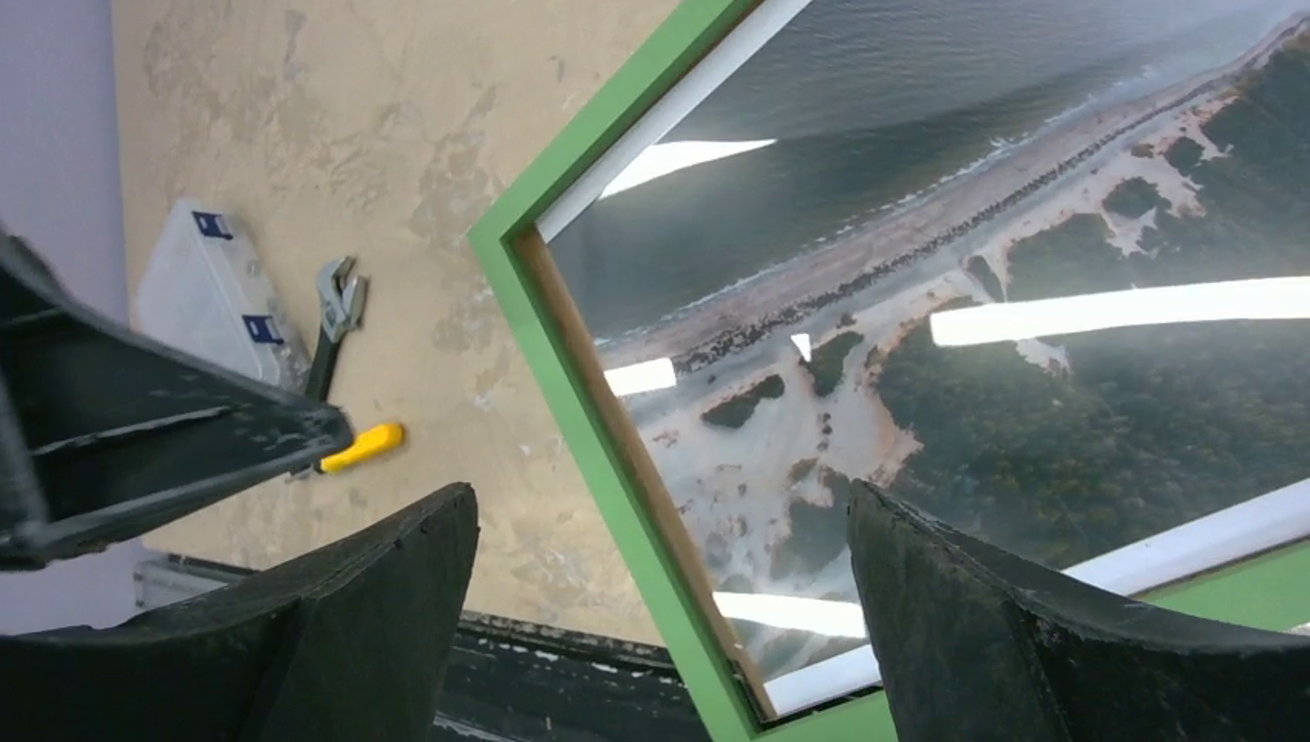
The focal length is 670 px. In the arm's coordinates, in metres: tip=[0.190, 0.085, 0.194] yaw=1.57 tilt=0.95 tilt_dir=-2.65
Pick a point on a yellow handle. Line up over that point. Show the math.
Yellow handle: pixel (379, 439)
Going straight down, the gripper lands at: (883, 435)
Error right in the image: about -0.344 m
Error up in the image: about -0.019 m
Image right, in the arm's axes = (cos(yaw), sin(yaw)) = (cos(1.57), sin(1.57)) = (0.001, 1.000)
Image up, in the arm's axes = (-sin(yaw), cos(yaw)) = (-1.000, 0.001)
Move = error right * image right + error up * image up = -0.344 * (0.001, 1.000) + (-0.019) * (-1.000, 0.001) = (0.019, -0.344) m
Goal = tip + move = (0.190, 0.085) + (0.019, -0.344) = (0.209, -0.259) m
Distance to move = sqrt(0.019^2 + (-0.344)^2) = 0.345 m
Lined up to begin with (within 0.02 m)? 0.345 >= 0.02, so no
